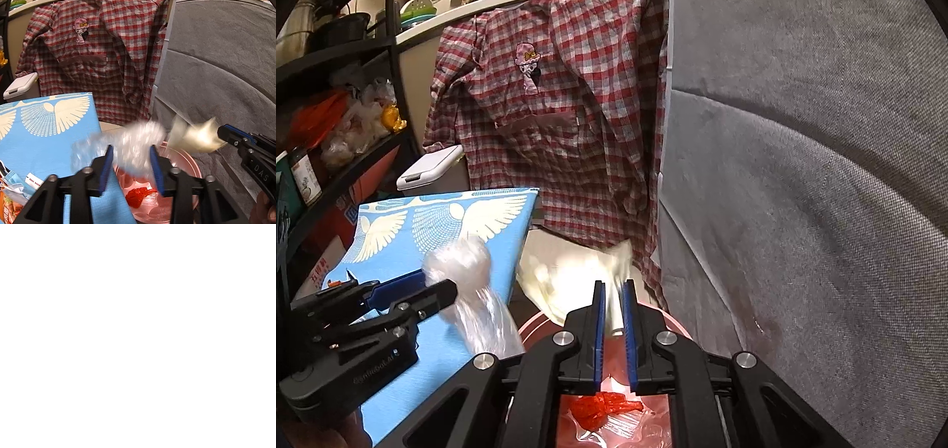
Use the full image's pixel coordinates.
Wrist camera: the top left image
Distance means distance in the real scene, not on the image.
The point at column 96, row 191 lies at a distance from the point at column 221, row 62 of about 32.2 cm.
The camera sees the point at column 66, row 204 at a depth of 13.5 cm.
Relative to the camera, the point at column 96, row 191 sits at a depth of 5.9 cm.
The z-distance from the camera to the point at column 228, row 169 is 21.3 cm.
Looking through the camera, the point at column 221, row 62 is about 21.6 cm away.
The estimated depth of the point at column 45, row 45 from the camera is 43.8 cm.
